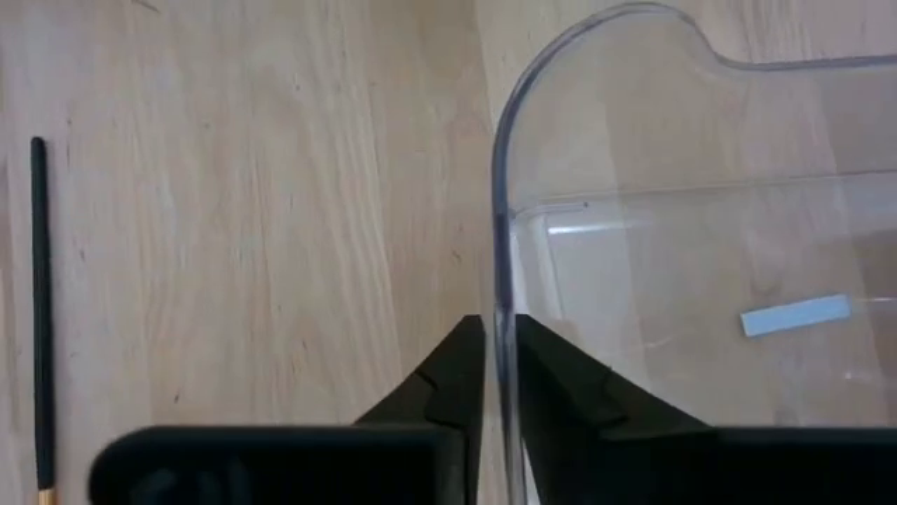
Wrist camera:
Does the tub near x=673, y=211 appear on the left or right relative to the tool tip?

right

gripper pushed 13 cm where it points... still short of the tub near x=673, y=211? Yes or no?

No.

